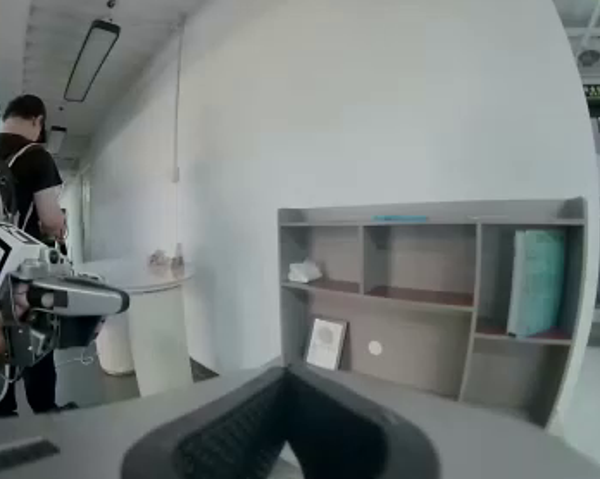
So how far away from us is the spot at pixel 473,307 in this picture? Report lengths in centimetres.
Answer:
~56.5 cm
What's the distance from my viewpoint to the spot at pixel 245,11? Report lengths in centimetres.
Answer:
~114.3 cm
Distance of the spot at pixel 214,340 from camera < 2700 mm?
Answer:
yes
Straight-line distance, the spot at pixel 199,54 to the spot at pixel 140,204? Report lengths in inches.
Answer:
~51.6 in
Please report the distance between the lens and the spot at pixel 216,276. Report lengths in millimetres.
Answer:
~1370 mm
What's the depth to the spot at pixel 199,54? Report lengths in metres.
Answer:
~1.418 m
